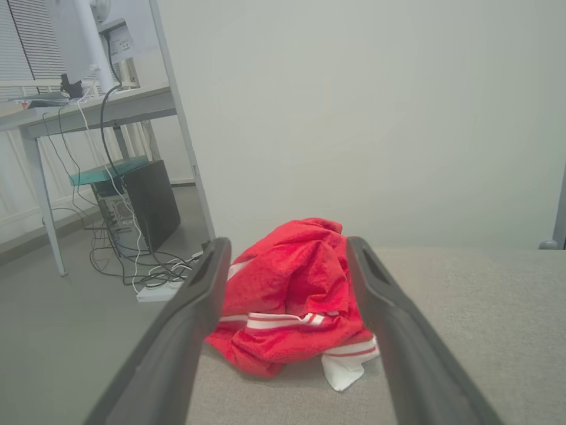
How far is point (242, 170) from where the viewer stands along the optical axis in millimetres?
875

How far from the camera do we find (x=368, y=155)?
74.2cm

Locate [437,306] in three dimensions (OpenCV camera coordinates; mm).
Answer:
(185, 113, 344)

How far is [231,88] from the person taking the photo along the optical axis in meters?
0.789

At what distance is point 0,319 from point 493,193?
2.101 metres

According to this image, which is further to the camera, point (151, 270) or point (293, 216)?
point (151, 270)

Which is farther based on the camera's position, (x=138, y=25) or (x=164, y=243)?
(x=164, y=243)

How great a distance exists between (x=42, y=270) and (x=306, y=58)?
2.049m

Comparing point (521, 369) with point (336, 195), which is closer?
point (521, 369)

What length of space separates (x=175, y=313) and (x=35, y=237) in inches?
102.65

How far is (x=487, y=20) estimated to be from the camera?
561mm

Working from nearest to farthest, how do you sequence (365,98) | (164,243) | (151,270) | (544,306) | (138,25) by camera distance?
(544,306), (365,98), (138,25), (151,270), (164,243)

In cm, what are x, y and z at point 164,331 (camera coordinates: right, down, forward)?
(-2.8, 2.8, 6.9)

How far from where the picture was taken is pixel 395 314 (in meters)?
0.071

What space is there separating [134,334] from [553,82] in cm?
147.0

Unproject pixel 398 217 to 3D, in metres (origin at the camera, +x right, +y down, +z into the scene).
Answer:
(0.312, 0.015, 0.776)

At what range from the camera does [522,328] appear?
0.944 feet

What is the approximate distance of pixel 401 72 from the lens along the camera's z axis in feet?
2.127

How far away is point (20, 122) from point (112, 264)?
3.011ft

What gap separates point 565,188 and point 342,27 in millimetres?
632

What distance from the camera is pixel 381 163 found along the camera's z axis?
29.08 inches

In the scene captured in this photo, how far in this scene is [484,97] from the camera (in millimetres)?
613

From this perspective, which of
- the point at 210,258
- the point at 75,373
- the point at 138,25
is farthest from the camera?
the point at 75,373
